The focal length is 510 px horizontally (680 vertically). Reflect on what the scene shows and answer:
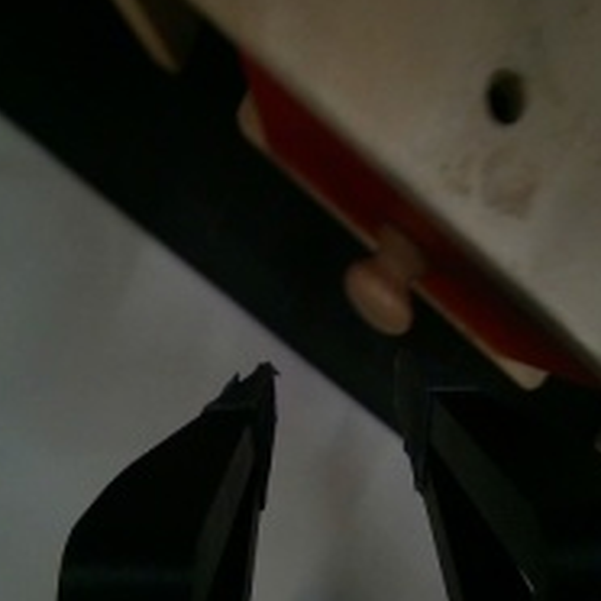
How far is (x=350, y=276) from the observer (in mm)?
166

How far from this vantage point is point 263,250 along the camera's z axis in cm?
21.6

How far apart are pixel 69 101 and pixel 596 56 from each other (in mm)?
197

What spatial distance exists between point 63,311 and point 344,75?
15.7 centimetres

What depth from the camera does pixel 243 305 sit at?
21.5cm

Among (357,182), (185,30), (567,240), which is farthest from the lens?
(185,30)

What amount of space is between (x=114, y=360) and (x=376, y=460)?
0.115 m

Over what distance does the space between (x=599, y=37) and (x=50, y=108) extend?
0.667ft

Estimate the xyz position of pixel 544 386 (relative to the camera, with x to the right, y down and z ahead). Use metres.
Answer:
(0.104, 0.027, 0.213)

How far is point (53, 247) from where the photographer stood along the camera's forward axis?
8.50 inches

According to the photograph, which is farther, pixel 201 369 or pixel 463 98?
pixel 201 369

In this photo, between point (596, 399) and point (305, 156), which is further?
point (596, 399)

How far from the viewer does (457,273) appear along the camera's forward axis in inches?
6.28

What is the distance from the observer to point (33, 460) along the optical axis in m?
0.215

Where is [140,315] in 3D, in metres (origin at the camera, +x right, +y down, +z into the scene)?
(-0.067, 0.005, 0.215)

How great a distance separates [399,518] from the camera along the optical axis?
213mm

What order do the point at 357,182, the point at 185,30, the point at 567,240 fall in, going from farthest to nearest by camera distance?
the point at 185,30 → the point at 357,182 → the point at 567,240

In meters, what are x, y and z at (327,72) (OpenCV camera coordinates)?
(0.006, -0.037, 0.110)

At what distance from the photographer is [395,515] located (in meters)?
0.213

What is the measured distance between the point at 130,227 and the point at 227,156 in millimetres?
47

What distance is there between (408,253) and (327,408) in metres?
0.075

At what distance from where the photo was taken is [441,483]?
0.390 feet

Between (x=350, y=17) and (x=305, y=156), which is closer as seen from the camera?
(x=350, y=17)
